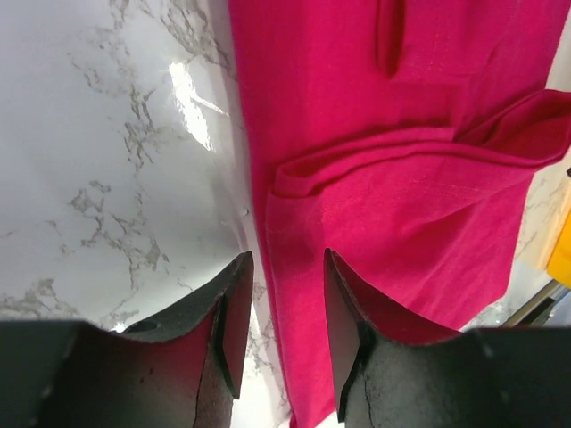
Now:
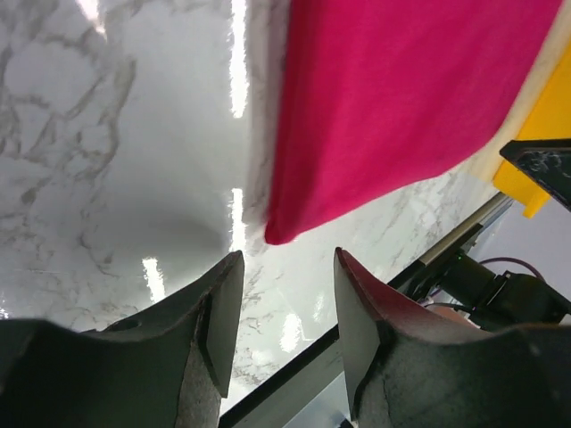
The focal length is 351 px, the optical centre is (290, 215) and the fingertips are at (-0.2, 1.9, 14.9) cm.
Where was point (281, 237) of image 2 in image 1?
[299, 427]
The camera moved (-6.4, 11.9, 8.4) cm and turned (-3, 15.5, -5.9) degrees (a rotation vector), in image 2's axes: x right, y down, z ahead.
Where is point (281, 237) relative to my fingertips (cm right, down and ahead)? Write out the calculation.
In image 1: (299, 427)
Lens distortion: small
Corrected for the turn = (299, 427) rotated by (3, -15.5, 5.9) degrees = (182, 405)
Disparity in y = 405 - 237 = 168 px
Pixels from centre = 405 - 215 = 190 px
Depth = (focal length * move down - pixels from centre * move ahead) / disparity = (351 * 11.9 - 190 * 8.4) / 168 = (4176.9 - 1596) / 168 = 2580.9 / 168 = 15.4 cm
Right of the camera = (x - centre x) * depth / focal length = (281 - 290) * 15.4 / 351 = -0.4 cm
Down from the camera = (y - centre y) * depth / focal length = (237 - 215) * 15.4 / 351 = 1.0 cm
Offset = (right, down, depth) - fingertips = (-0.4, 1.0, 15.4) - (-0.2, 1.9, 14.9) = (-0.2, -0.9, 0.5) cm
Between the fingers? maybe
